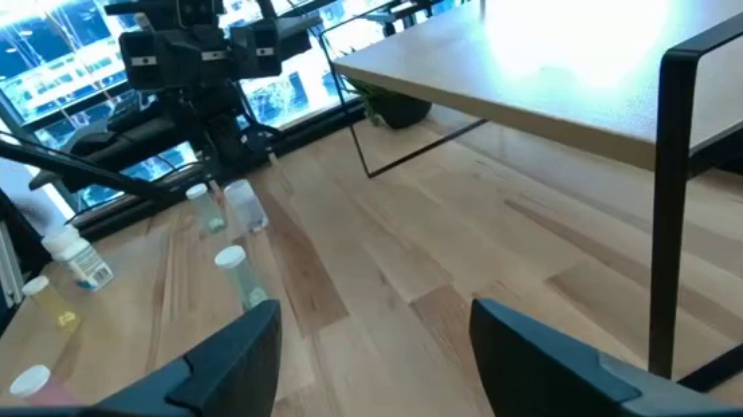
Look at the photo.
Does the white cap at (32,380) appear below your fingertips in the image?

yes

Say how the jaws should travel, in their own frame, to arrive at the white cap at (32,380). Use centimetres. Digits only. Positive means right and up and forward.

[-24.6, -15.7, 17.3]

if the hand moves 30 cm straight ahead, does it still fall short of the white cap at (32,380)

no

